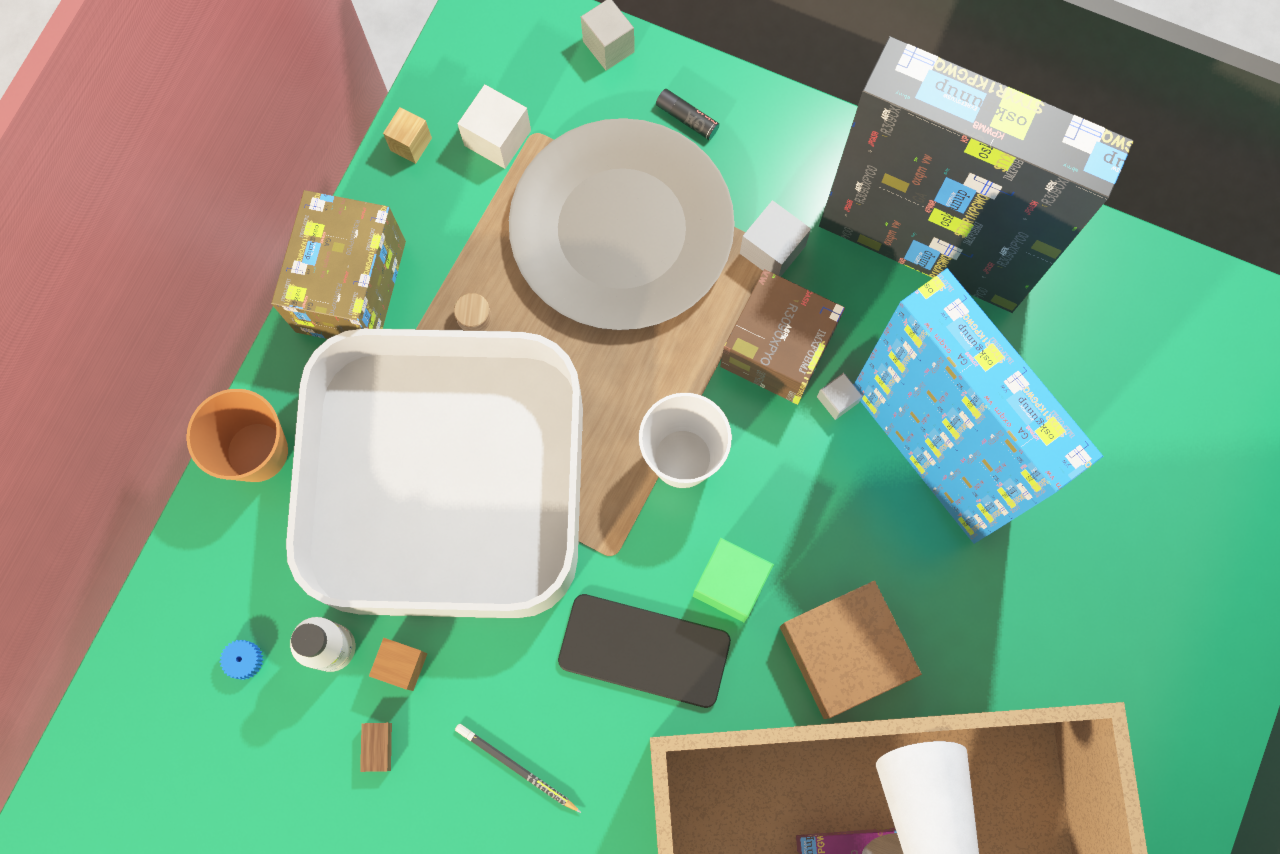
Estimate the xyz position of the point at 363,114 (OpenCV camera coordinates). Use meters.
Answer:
(-0.406, -0.459, 1.961)

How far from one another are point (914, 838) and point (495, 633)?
0.45 m

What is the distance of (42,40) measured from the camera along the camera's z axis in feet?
4.03

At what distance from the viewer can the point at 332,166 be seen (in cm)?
193.2

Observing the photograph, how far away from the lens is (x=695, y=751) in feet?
4.19

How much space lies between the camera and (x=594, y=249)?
1394mm

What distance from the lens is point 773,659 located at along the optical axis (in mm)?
1300

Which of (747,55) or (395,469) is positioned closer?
(395,469)

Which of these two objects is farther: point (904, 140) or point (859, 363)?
point (859, 363)

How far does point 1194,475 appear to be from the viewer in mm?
1340

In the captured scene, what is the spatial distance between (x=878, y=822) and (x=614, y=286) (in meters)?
0.59

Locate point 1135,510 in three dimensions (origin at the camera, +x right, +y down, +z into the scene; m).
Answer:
(0.495, 0.083, 1.332)

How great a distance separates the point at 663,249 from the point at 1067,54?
463 mm

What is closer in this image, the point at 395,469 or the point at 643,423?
the point at 643,423

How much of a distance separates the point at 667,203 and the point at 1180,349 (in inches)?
21.66

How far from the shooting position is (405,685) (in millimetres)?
1259

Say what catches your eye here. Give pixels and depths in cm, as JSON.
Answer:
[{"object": "block", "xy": [608, 34], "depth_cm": 140.1}, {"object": "bottle", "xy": [322, 644], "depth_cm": 121.2}]

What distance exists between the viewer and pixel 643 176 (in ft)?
4.63
